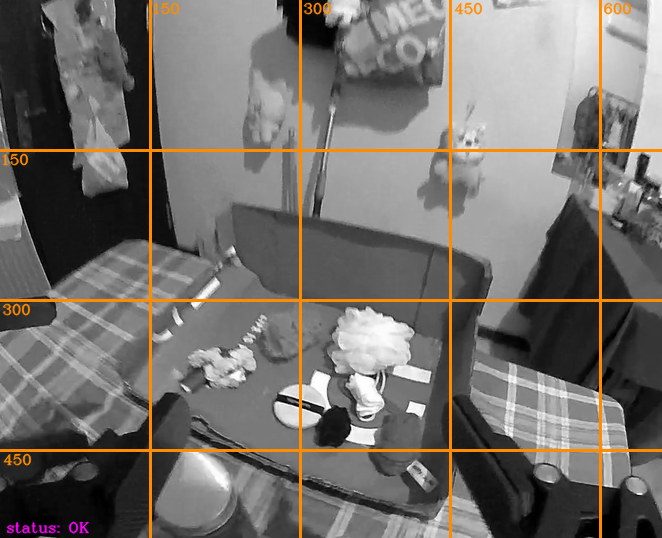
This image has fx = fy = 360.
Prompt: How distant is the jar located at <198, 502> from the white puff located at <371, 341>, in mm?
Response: 257 millimetres

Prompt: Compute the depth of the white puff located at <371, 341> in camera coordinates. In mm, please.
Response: 386 millimetres

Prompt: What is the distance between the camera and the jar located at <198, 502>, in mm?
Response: 169 millimetres

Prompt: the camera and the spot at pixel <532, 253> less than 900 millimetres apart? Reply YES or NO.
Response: NO

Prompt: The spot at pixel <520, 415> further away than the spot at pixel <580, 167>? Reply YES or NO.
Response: NO

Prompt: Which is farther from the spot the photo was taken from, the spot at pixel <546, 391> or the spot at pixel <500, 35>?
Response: the spot at pixel <500, 35>

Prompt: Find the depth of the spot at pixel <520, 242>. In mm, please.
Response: 1251 millimetres

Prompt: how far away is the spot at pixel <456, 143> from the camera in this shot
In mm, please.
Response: 1090 millimetres

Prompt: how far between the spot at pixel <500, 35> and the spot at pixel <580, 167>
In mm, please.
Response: 531 millimetres

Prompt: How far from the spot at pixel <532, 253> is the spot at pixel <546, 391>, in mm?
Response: 1010 millimetres

